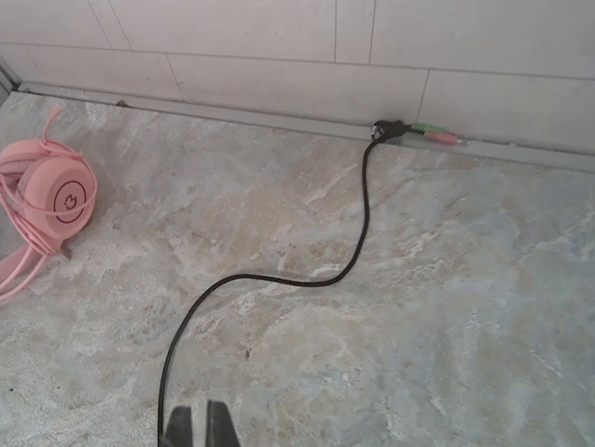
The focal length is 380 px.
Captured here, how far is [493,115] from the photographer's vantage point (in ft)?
1.591

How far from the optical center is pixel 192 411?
37.3 centimetres

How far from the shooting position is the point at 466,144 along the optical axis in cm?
49.8

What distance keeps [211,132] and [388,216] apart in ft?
0.838

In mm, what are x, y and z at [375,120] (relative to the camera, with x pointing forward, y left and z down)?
(530, -92, -123)

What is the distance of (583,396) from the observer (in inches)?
14.82

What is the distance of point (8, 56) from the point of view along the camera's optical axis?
2.009ft

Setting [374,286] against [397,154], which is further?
[397,154]

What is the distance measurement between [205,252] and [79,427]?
0.218 metres

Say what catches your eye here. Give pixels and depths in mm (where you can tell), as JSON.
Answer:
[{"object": "pink headset", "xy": [51, 199], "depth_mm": 397}, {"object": "black cable", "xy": [363, 194]}]

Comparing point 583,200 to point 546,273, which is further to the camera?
point 583,200

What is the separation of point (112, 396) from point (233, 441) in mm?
374

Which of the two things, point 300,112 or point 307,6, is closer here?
point 307,6

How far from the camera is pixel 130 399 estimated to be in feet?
1.240

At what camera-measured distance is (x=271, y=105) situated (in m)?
0.552

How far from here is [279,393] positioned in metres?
0.379

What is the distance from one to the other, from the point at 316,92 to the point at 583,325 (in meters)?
0.336

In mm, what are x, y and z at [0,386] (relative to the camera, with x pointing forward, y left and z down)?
(386, 343, 180)
